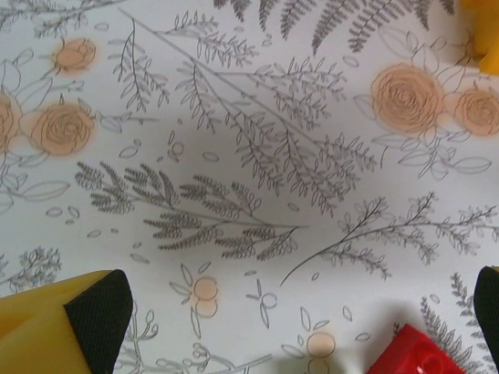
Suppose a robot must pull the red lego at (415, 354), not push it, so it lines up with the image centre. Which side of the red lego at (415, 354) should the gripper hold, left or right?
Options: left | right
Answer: left
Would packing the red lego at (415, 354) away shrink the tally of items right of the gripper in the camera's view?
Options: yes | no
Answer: yes
